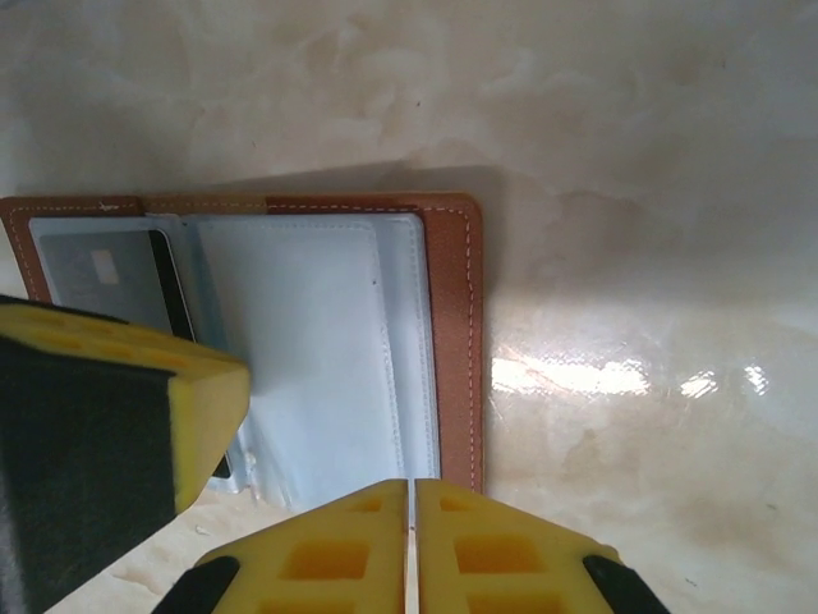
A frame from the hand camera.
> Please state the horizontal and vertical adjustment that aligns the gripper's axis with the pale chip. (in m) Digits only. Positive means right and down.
[-0.094, -0.015]
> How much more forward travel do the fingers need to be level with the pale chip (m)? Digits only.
0.076
